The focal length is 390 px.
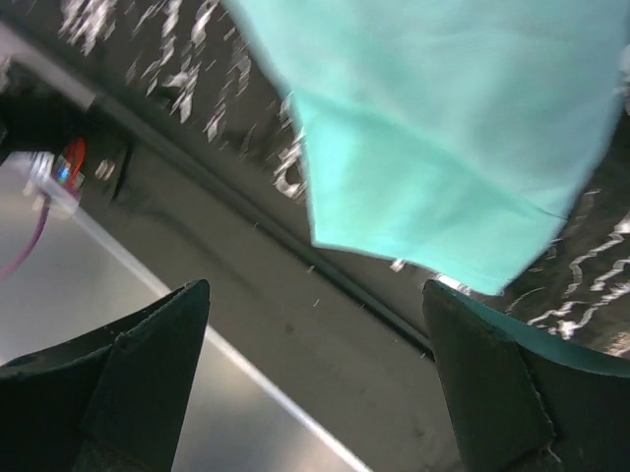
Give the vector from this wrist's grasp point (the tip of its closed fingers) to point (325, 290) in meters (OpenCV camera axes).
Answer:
(0.007, 0.021, 0.162)

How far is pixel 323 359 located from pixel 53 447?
27.1 centimetres

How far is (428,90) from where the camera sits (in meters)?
0.25

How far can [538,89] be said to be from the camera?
0.22m

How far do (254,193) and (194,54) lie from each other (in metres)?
0.13

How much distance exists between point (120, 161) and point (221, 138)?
124 mm

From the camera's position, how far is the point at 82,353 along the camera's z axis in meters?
0.08

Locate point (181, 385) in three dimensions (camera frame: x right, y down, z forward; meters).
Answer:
(-0.043, 0.046, 0.121)

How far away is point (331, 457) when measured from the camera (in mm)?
338

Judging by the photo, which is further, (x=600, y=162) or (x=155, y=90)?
(x=155, y=90)

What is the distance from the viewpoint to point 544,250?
9.40 inches

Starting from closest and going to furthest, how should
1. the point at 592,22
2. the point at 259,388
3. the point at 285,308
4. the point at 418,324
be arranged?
the point at 592,22, the point at 418,324, the point at 285,308, the point at 259,388

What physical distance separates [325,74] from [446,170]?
11.0 centimetres

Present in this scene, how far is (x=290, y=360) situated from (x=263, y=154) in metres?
0.18

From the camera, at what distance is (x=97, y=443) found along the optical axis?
0.08 m

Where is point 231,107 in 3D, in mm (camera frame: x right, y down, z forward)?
(-72, -110, 319)

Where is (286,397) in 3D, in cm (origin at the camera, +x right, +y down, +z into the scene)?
(-2.9, 14.2, 34.7)

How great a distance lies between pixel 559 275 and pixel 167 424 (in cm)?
23.4

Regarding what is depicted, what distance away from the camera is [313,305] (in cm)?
31.8

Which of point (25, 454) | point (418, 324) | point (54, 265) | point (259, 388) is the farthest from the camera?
point (54, 265)

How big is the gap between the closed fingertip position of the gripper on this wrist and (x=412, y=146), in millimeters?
152

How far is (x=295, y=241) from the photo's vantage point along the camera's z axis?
31.8 centimetres

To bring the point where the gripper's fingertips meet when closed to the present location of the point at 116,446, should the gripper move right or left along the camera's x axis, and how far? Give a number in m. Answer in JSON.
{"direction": "left", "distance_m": 0.042}

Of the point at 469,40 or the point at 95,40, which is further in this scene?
the point at 95,40

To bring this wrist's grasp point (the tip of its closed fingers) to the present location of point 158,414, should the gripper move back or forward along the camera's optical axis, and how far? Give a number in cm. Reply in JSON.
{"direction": "back", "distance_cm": 4.5}

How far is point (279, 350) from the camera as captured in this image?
1.119 ft

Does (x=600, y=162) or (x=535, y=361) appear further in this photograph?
(x=600, y=162)
